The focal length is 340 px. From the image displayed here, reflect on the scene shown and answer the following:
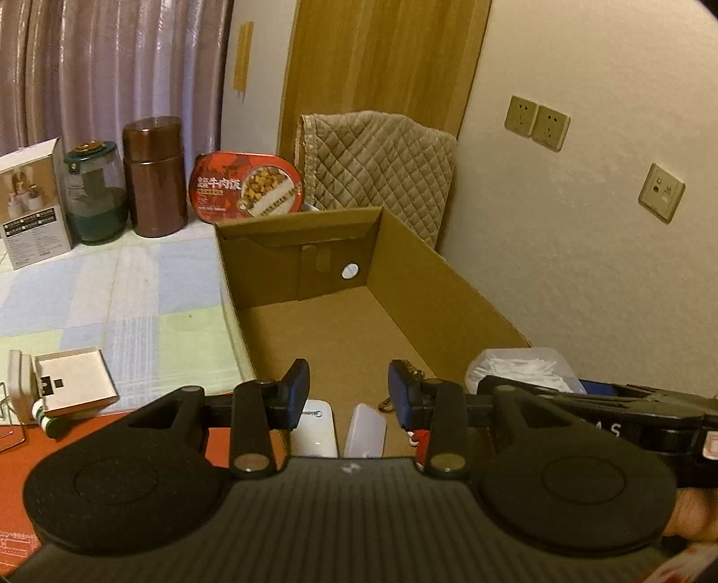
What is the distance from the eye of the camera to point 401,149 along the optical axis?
705 mm

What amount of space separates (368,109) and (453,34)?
0.310 meters

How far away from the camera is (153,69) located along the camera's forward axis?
91.2 cm

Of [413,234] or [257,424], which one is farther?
[413,234]

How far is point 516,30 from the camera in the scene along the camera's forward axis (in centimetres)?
57.2

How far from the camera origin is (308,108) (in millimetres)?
602

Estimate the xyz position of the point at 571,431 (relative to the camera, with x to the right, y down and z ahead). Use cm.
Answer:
(5.1, 3.4, 6.1)

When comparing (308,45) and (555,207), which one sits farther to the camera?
(555,207)

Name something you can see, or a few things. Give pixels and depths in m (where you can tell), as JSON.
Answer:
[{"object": "cardboard box", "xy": [448, 286], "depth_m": 0.335}, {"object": "glass jar", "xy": [94, 192]}, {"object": "white carton", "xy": [31, 206]}, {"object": "red meal bowl", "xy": [247, 188], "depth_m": 0.536}, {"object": "small white box", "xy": [74, 381], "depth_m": 0.256}, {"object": "brown canister", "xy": [154, 179], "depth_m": 0.451}]

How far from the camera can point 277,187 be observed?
0.540 metres

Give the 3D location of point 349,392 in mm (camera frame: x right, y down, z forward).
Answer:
(-3, 112, 346)

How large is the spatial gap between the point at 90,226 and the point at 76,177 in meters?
0.089

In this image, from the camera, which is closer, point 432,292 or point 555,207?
point 432,292

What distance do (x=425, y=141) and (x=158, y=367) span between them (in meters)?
0.697

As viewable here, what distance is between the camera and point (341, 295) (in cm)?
46.6

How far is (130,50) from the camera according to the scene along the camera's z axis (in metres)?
0.820

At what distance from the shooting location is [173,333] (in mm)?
361

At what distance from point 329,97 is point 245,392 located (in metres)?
0.659
